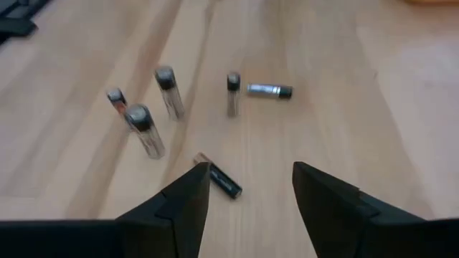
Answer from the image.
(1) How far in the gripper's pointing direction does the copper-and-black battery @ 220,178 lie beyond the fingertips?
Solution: 0.050 m
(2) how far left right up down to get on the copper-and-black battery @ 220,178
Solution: left by 0.018 m, down by 0.036 m
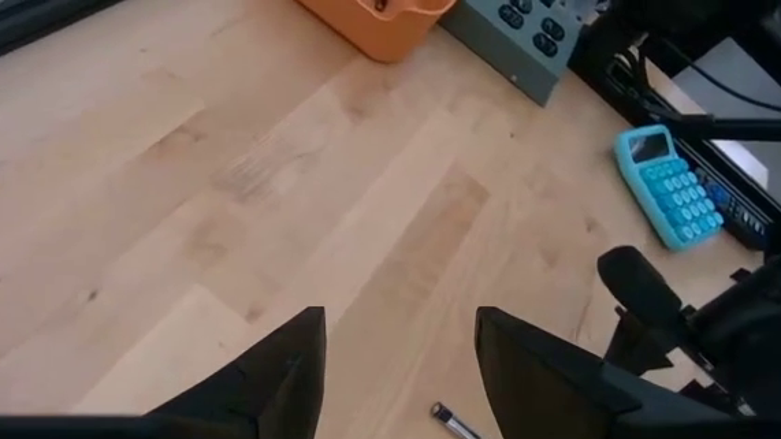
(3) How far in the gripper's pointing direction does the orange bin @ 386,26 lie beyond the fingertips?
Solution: 0.345 m
